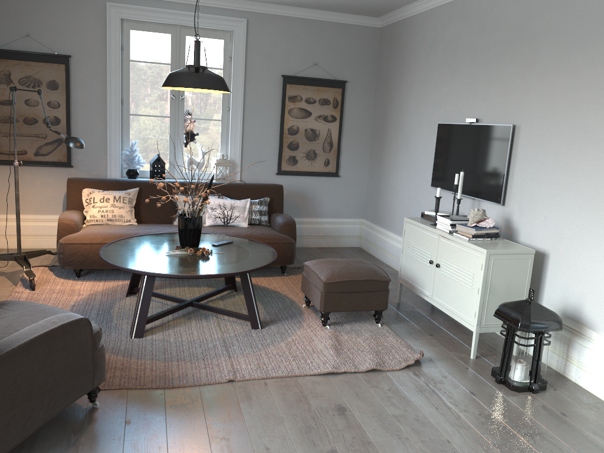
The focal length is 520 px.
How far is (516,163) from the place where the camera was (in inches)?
153

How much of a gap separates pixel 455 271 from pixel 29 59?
4518 mm

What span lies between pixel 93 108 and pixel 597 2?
460cm

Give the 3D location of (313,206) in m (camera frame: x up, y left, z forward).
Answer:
(0.20, -0.14, 6.37)

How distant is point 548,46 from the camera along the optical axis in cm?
357

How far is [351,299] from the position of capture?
3.81m

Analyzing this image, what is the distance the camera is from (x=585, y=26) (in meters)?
3.27

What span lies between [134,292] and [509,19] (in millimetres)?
3646

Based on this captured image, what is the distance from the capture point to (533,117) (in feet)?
12.2

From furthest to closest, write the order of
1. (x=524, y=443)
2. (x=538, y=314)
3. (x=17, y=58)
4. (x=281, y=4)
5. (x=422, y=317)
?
(x=281, y=4) → (x=17, y=58) → (x=422, y=317) → (x=538, y=314) → (x=524, y=443)

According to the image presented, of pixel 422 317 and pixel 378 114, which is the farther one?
pixel 378 114

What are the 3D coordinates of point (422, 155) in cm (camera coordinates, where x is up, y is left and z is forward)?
(67, -120, 521)

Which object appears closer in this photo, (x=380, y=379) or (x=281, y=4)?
(x=380, y=379)

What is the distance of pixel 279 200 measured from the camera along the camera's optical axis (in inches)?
220

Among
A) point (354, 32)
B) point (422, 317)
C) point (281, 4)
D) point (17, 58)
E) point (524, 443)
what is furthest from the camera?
point (354, 32)

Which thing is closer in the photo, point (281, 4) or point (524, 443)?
point (524, 443)

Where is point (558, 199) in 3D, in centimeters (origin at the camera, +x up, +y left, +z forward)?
(16, -170, 348)

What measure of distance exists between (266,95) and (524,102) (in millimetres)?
3002

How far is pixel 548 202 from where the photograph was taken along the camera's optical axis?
140 inches

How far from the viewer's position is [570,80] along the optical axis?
11.1 feet

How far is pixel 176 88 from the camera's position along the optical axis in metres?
3.88

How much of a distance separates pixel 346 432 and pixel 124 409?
113cm

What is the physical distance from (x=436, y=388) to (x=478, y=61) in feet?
8.92
